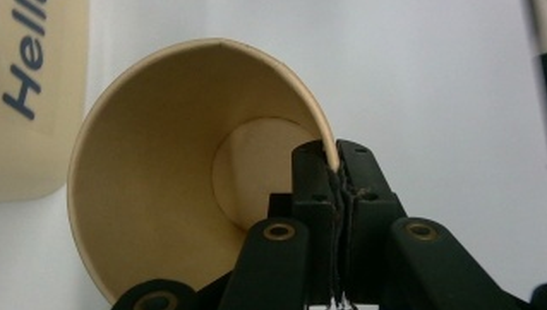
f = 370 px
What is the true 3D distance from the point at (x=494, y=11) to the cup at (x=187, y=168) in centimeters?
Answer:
19.5 cm
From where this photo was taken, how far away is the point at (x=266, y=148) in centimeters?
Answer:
19.5 cm
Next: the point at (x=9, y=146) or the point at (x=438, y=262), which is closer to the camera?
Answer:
The point at (x=438, y=262)
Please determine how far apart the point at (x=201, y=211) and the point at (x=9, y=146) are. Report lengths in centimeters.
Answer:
8.3 cm
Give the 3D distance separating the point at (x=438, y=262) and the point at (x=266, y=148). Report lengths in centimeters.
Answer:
13.8 cm
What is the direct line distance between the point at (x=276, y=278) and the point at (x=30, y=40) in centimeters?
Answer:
16.4 cm
